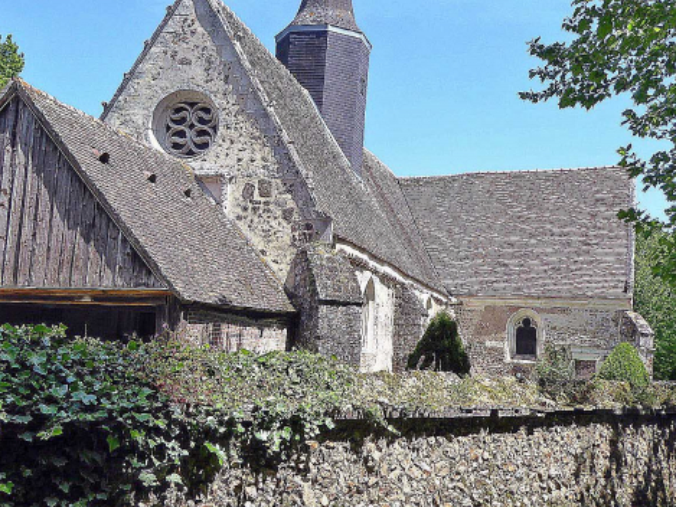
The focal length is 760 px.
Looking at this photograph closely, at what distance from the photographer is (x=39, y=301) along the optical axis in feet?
35.5

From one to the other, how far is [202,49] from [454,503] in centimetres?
1033

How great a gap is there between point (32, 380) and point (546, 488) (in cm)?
657

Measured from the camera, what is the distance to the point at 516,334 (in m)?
24.8

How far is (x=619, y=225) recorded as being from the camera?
26.0m

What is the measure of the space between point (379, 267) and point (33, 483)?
42.8 ft

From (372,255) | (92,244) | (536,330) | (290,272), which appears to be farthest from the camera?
(536,330)

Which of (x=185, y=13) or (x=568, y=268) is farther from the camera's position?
(x=568, y=268)

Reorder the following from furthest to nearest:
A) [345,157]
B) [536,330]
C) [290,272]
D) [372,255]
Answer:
[536,330]
[345,157]
[372,255]
[290,272]

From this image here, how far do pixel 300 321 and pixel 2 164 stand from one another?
5428 millimetres

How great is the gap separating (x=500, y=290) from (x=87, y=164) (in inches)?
647

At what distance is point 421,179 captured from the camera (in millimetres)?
30104

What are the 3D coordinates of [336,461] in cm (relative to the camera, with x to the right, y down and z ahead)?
(-1, 174, 639)

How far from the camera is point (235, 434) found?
5.45 m

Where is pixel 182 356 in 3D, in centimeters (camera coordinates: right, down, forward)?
(-110, 73, 539)

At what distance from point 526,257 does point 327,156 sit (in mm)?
10374

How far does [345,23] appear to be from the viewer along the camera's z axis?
21.3 m

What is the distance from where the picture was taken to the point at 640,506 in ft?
35.8

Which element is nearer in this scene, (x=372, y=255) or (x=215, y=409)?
(x=215, y=409)

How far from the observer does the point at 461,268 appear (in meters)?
25.6

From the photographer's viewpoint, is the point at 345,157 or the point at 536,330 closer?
the point at 345,157

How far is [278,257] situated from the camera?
45.0 feet

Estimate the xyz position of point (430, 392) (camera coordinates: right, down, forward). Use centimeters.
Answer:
(92, 139, 767)
